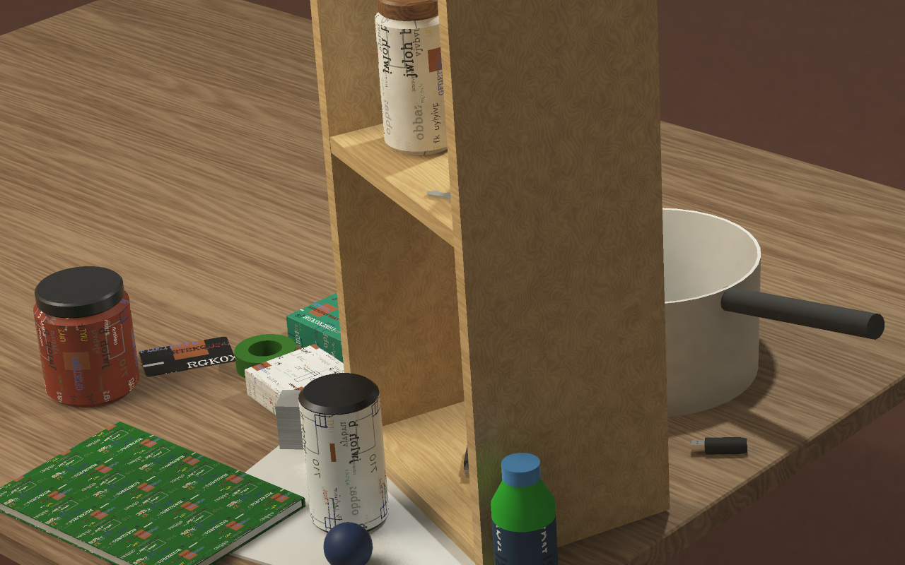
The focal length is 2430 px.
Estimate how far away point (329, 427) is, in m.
1.962
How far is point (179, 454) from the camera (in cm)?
212.9
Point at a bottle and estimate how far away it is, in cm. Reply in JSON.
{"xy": [523, 515], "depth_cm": 187.0}
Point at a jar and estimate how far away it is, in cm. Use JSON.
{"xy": [85, 336], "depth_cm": 220.4}
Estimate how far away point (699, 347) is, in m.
2.136
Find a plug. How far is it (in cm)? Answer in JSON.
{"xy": [720, 445], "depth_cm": 209.1}
